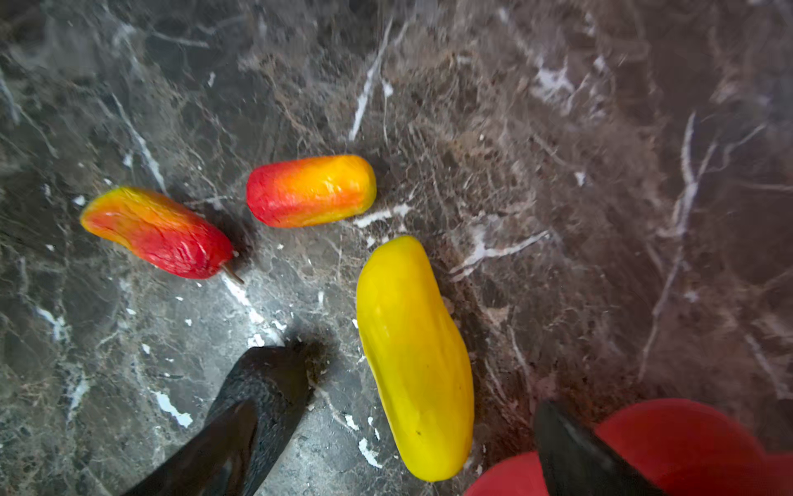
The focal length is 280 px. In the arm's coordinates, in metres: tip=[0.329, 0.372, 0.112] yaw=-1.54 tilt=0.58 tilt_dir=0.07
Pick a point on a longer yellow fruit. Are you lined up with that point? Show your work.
Longer yellow fruit: at (414, 346)
Where the gripper would land: (393, 373)
Offset right in the picture ≈ 0.011 m
Offset up in the picture ≈ 0.012 m
Picture right, in the arm's axes = (cos(yaw), sin(yaw)) = (cos(-1.54), sin(-1.54)) = (0.031, -1.000)
Picture up, in the arm's axes = (-sin(yaw), cos(yaw)) = (1.000, 0.031)
Move = offset right × picture right + offset up × picture up = 0.011 × (0.031, -1.000) + 0.012 × (1.000, 0.031) = (0.012, -0.011) m
Target = tip + move = (0.329, 0.372) + (0.012, -0.011) = (0.341, 0.361) m
Length of the move = √(0.012² + (-0.011)²) = 0.016 m
Lined up (within 0.02 m)? 0.016 < 0.02, so yes
